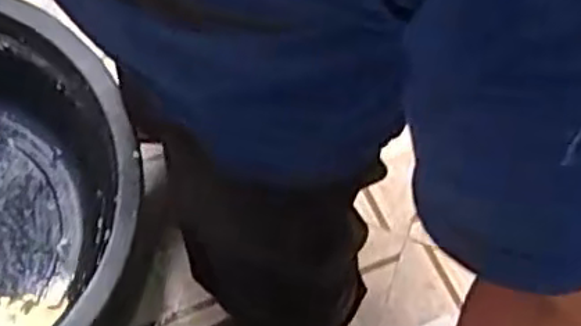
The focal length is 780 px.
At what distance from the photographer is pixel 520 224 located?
286 mm

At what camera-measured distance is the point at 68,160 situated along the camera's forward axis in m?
1.36

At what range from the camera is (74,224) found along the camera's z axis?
4.322 feet

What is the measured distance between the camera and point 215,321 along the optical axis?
4.308 ft

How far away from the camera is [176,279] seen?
1288mm

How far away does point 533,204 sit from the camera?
276mm

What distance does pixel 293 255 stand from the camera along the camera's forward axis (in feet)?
2.34

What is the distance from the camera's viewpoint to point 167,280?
128.2 centimetres
